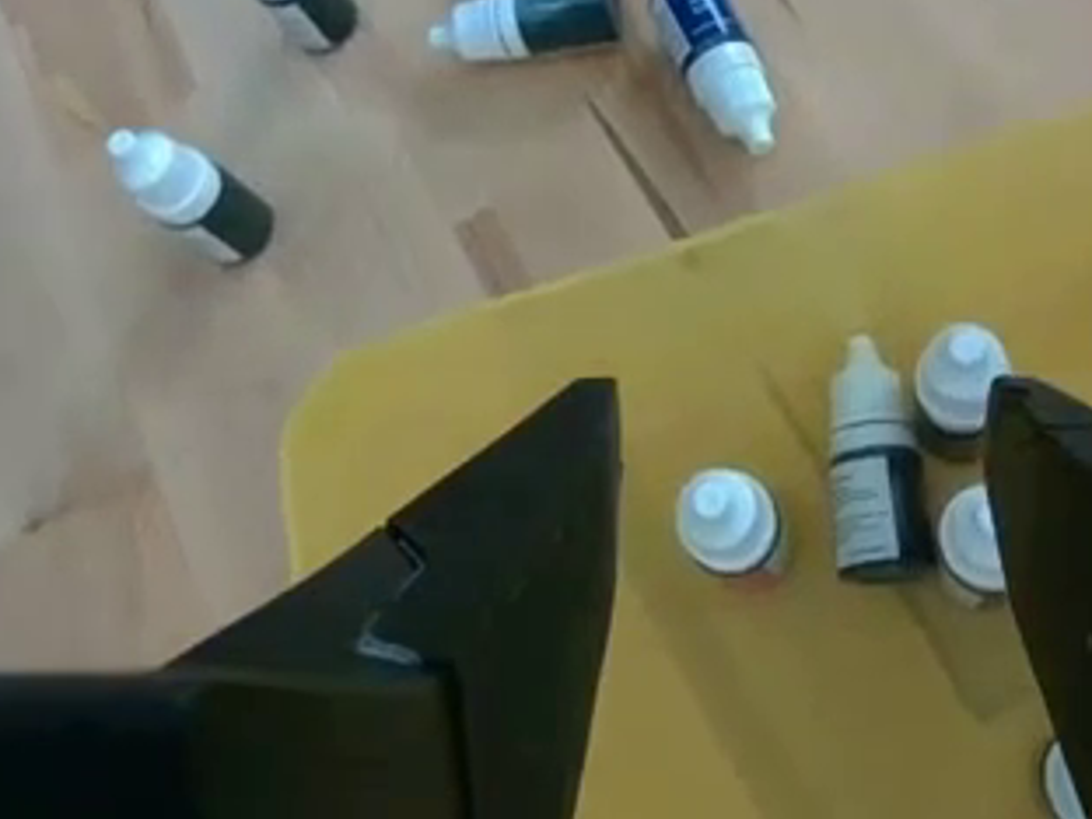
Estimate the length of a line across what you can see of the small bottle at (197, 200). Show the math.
Actual span ≈ 4.5 cm
Edge pixels: (110, 138), (264, 247)
Span in pixels = √((264 − 110)² + (247 − 138)²) = 189 px
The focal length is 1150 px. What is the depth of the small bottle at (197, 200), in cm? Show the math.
Depth = focal length × actual span / span in pixels = 1150 × 4.5 / 189 = 27.4 cm
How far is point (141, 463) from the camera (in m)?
0.266
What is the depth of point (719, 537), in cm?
19.6
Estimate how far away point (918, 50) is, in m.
0.276
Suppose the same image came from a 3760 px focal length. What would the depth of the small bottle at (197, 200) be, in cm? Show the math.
Depth = focal length × actual span / span in pixels = 3760 × 4.5 / 189 = 89.5 cm
